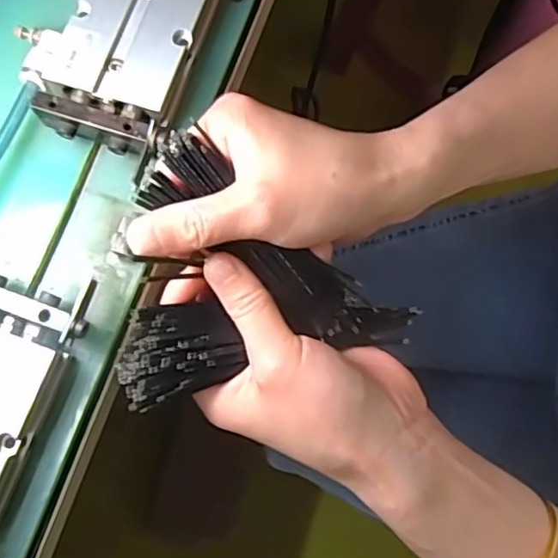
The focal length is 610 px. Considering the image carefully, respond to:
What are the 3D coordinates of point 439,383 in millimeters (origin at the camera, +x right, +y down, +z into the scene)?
(137, 87, 536)

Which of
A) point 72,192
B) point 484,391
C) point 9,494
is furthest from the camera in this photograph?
point 484,391

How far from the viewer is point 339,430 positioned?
23.6cm

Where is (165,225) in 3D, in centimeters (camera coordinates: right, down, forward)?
(-4.2, -2.0, 22.5)

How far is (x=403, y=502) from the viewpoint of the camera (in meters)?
0.241

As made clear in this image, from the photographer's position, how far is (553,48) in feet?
0.926

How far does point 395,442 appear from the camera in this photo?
0.796 ft

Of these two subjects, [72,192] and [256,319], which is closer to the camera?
[256,319]

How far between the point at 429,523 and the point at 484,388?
30.8 cm

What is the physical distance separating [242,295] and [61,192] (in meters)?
0.095

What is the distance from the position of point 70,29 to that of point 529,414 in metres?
0.447

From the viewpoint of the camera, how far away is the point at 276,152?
0.231 metres

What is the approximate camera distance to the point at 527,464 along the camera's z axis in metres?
0.491

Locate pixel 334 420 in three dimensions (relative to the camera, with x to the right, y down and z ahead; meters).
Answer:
(0.021, 0.053, 0.236)

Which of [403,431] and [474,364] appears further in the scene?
[474,364]

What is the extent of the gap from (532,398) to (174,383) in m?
0.376

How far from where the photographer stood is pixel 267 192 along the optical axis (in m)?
0.226

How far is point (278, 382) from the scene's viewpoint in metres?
0.236

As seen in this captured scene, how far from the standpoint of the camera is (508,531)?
0.257 metres

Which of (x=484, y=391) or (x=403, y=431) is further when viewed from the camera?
(x=484, y=391)

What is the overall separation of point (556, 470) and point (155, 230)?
40.3 centimetres

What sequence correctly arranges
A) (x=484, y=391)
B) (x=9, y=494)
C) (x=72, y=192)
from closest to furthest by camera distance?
1. (x=9, y=494)
2. (x=72, y=192)
3. (x=484, y=391)

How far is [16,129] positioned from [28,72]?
0.025m
